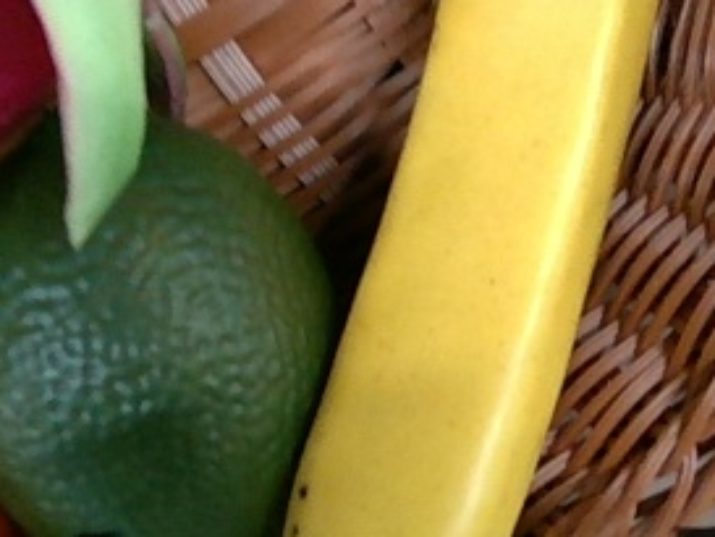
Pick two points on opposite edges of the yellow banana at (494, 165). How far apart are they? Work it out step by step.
True span ≈ 3.6 cm
Endpoints: (404, 148), (617, 188)
Span in the image = √((617 - 404)² + (188 - 148)²) = 217 px
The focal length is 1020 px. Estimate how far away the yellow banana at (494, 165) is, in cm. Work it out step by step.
Distance = focal length · true span / span in the image = 1020 · 3.6 / 217 = 16.9 cm
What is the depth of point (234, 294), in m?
0.15
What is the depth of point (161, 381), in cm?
14.7
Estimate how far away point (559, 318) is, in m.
0.16
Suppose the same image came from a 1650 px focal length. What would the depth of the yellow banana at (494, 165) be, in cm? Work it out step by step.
Distance = focal length · true span / span in the image = 1650 · 3.6 / 217 = 27.4 cm
